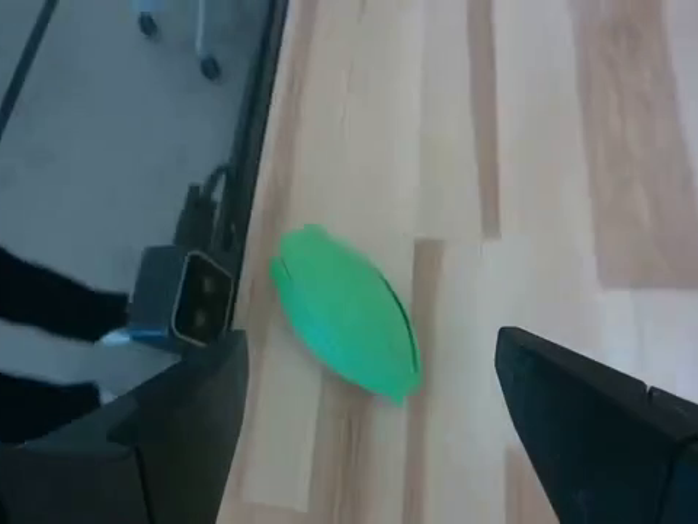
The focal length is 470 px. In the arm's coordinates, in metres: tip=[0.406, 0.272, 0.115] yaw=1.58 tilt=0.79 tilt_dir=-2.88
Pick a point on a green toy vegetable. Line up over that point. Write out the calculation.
Green toy vegetable: at (345, 312)
Where the gripper would land: (417, 405)
Error right in the image ≈ -0.027 m
Error up in the image ≈ 0.037 m
Image right, in the arm's axes = (cos(yaw), sin(yaw)) = (cos(1.58), sin(1.58)) = (-0.009, 1.000)
Image up, in the arm's axes = (-sin(yaw), cos(yaw)) = (-1.000, -0.009)
Move = error right × image right + error up × image up = -0.027 × (-0.009, 1.000) + 0.037 × (-1.000, -0.009) = (-0.037, -0.027) m
Goal = tip + move = (0.406, 0.272) + (-0.037, -0.027) = (0.369, 0.245) m
Distance to move = √((-0.037)² + (-0.027)²) = 0.046 m
Lined up already (within 0.02 m)? 0.046 ≥ 0.02, so no
